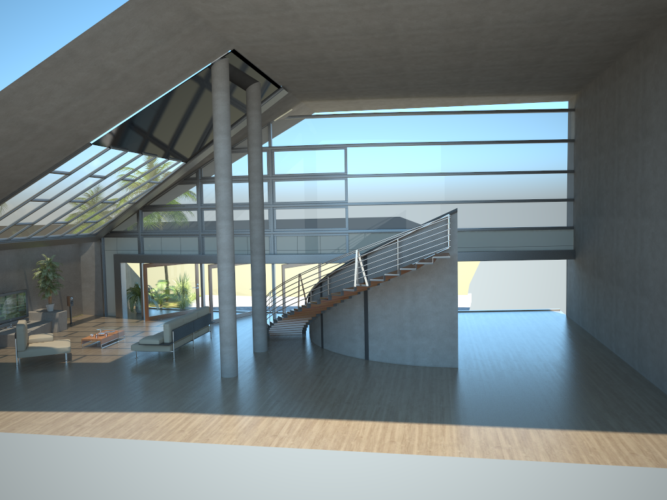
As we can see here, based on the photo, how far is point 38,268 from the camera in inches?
717

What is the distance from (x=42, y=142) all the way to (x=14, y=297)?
7.66 m

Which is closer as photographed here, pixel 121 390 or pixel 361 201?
pixel 121 390

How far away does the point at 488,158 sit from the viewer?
1834 centimetres

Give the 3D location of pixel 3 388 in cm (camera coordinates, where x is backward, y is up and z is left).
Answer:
(-1225, -294, 700)

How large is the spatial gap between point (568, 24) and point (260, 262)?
8774 millimetres

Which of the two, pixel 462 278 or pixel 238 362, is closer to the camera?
pixel 238 362

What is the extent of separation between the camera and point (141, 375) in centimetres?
1306

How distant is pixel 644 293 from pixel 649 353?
4.14 ft

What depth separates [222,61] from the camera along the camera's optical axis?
12325mm

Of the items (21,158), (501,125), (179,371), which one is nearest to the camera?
(21,158)

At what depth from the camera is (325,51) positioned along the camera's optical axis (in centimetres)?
1262

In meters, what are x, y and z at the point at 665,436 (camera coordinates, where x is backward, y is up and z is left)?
(-9.02, -2.91, -5.18)

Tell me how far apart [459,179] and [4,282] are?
1438 centimetres

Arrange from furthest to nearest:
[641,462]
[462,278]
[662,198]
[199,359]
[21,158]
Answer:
1. [462,278]
2. [199,359]
3. [21,158]
4. [662,198]
5. [641,462]

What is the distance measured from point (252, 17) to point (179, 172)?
8699mm

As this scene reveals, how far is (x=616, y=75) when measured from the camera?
13973mm

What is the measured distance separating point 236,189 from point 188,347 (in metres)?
5.79

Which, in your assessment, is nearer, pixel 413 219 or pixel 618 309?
pixel 618 309

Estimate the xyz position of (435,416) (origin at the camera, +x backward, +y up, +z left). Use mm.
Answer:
(-10071, -2913, -1777)

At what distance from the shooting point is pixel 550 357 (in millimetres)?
13999

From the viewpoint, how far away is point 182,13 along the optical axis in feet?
32.7

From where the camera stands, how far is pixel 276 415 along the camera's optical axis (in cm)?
1031
